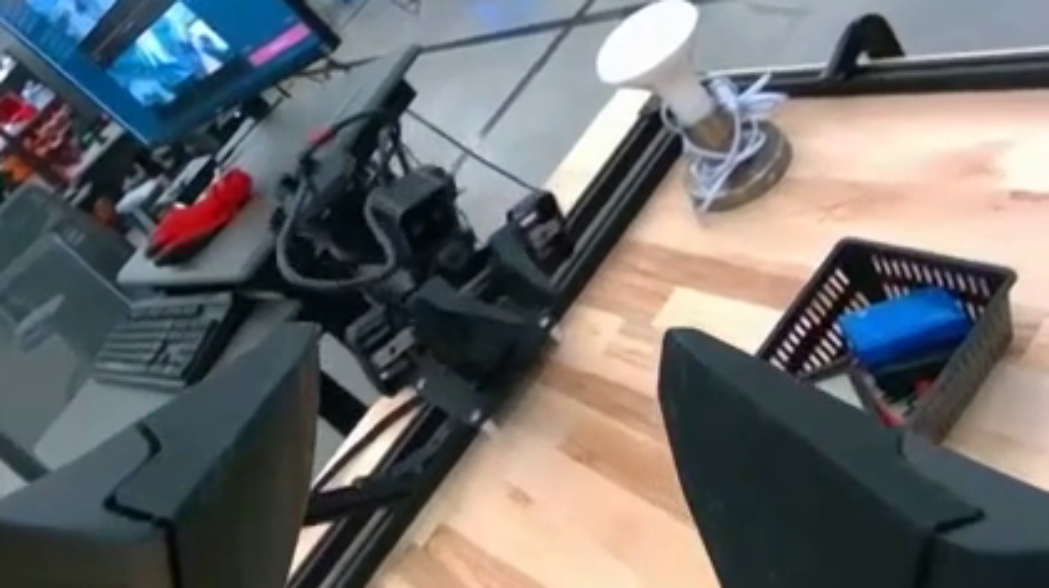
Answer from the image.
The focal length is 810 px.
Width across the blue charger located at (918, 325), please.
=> 3.5 centimeters.
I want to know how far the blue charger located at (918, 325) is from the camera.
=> 47.6 centimeters.
